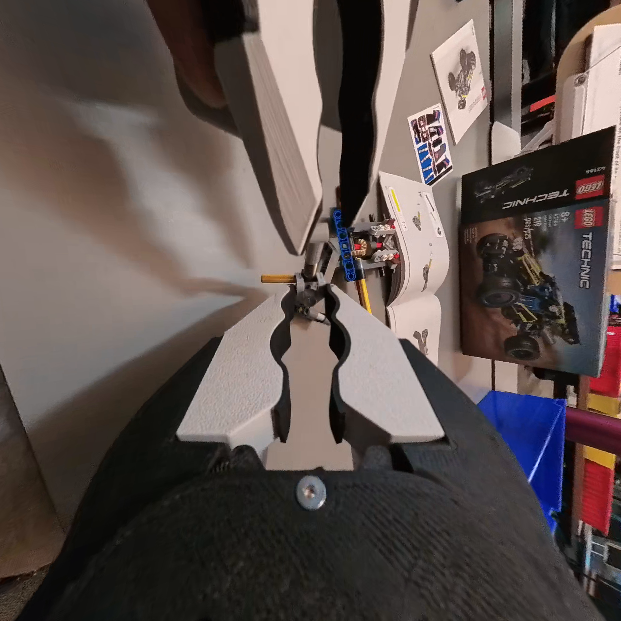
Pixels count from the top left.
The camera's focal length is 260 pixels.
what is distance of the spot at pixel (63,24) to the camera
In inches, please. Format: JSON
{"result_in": 4.4}

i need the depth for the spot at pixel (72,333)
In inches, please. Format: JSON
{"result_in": 4.7}

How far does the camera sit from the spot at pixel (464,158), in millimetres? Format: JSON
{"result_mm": 367}

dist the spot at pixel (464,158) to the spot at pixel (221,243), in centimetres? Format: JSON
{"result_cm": 38.2}

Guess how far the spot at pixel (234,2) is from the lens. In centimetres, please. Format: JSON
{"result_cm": 5.3}

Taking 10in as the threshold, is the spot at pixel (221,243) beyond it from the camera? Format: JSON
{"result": false}

